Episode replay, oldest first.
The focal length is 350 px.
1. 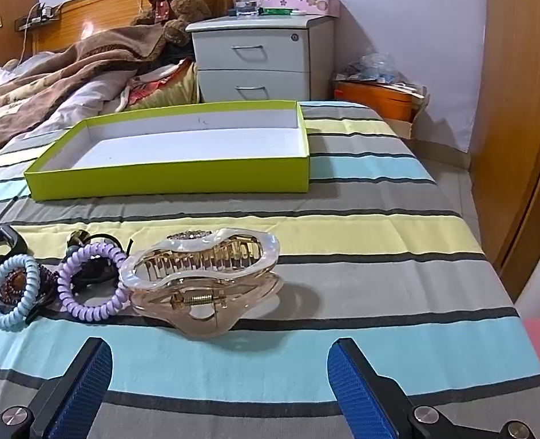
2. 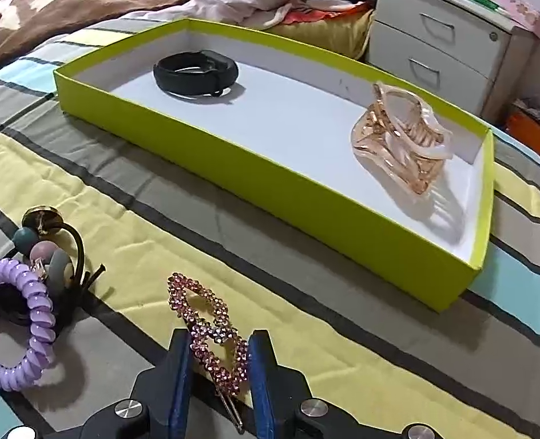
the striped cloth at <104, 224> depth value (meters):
0.155
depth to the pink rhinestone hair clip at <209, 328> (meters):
0.124
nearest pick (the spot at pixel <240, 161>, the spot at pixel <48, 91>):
spot at pixel <240, 161>
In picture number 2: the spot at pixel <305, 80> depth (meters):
0.273
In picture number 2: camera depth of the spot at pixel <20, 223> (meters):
0.149
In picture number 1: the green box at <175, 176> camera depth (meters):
0.289
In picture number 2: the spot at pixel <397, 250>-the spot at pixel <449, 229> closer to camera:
spot at pixel <397, 250>
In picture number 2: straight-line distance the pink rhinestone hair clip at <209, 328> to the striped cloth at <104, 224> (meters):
0.075
